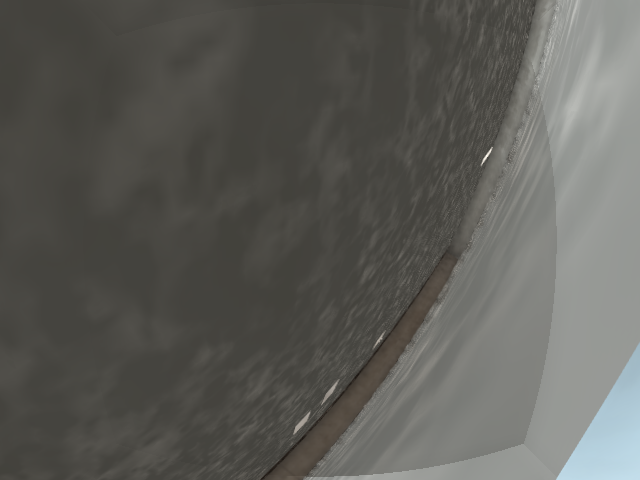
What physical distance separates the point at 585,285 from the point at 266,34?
0.462 feet

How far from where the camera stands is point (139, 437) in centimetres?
17.1

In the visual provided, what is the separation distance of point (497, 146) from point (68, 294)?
2.13m

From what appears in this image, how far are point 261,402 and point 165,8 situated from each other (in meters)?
0.42

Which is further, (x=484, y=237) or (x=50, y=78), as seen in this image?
(x=484, y=237)

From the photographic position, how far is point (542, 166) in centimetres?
7.3

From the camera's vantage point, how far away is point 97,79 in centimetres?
6.8

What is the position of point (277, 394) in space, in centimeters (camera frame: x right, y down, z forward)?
(-6.3, 22.9, 40.5)

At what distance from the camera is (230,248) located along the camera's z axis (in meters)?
0.17

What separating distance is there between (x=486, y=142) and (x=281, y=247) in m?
1.31

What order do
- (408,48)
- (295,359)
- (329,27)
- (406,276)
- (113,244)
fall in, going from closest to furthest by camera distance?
(113,244)
(329,27)
(408,48)
(295,359)
(406,276)

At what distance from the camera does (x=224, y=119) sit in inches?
4.76

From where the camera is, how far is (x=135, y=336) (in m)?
0.13

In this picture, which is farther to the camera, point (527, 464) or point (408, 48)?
point (408, 48)

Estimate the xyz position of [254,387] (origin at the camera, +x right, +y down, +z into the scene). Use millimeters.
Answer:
(-75, 170, 313)

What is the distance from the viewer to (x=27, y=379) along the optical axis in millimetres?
81

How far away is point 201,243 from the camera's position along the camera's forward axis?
0.484 ft

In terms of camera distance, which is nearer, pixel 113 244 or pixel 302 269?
pixel 113 244

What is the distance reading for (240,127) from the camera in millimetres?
131

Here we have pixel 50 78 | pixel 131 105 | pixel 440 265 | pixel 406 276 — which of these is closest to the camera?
pixel 50 78

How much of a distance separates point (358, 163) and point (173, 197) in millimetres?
167

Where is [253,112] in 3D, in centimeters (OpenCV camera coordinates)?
(-3.2, -6.0, 13.2)

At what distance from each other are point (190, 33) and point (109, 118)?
0.04 m
